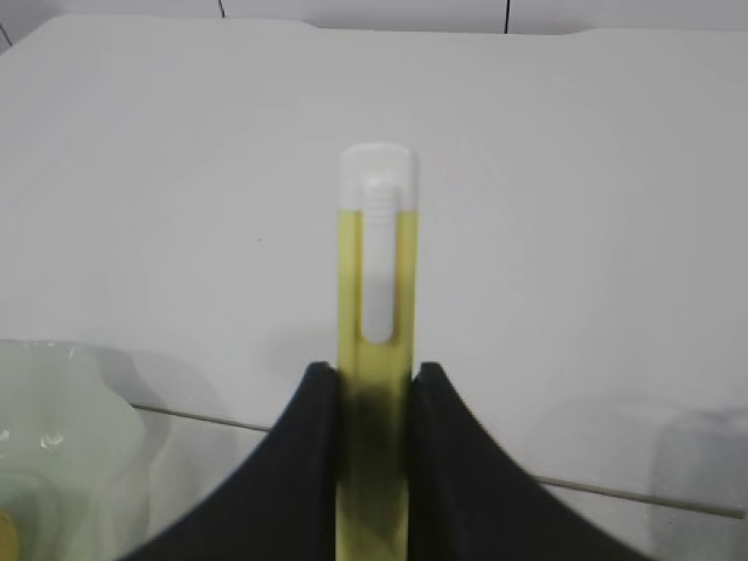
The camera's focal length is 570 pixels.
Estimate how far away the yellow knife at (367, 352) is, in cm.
10.6
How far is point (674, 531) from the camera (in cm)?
31.0
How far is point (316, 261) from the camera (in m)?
0.481
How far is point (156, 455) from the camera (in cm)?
36.9
